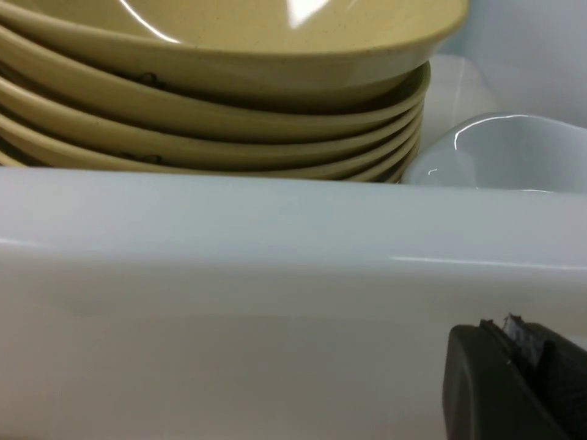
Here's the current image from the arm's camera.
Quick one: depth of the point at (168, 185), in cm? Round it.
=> About 11 cm.
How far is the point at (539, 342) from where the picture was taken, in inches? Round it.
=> About 4 in.
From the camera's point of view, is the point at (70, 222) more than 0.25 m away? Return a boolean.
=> False
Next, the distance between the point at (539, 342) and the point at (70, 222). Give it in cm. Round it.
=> About 9 cm.
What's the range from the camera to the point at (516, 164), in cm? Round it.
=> About 25 cm.
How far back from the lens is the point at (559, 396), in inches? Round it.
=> About 4 in.
